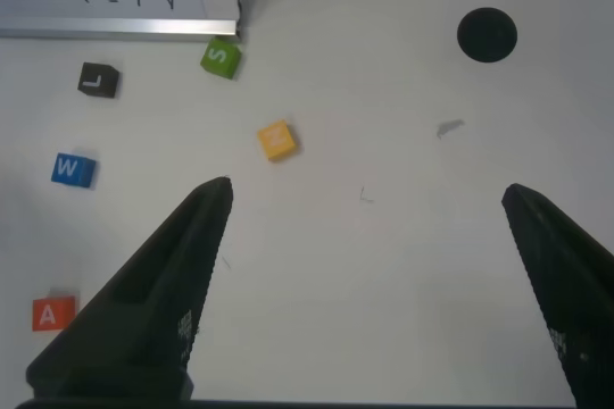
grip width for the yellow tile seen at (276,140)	1.1 in
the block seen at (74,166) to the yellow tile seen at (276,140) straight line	7.9 in
